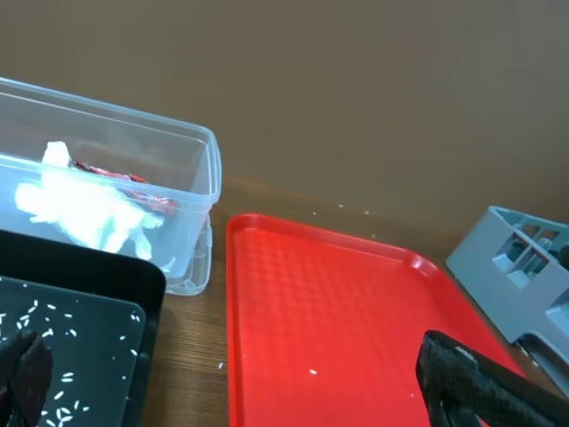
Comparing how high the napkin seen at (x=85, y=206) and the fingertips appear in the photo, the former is higher.
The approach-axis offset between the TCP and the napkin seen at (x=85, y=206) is 21.3 centimetres.
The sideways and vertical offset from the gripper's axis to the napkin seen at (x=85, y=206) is 12.1 centimetres to the left and 6.0 centimetres down.
